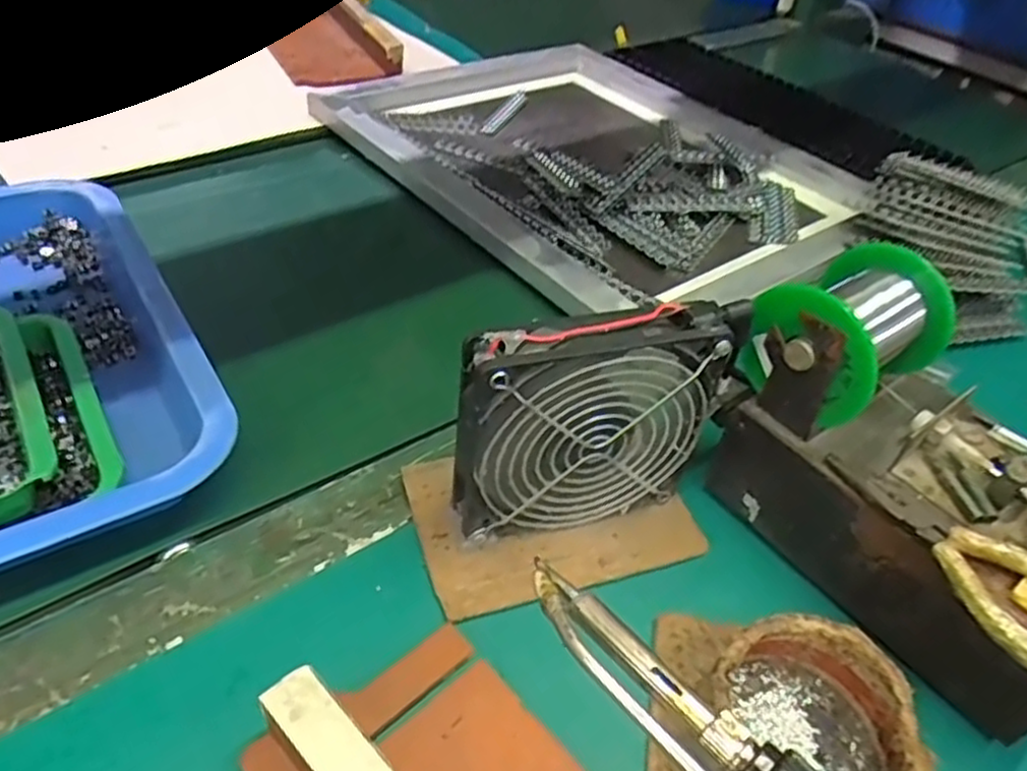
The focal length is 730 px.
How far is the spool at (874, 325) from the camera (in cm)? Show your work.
Edges: (814, 420), (956, 322)
True size ≈ 8.4 cm
Size in pixels = sqrt((956 - 814)^2 + (420 - 322)^2) = 173 px
Depth = focal length * true size / size in pixels = 730 * 8.4 / 173 = 35.4 cm
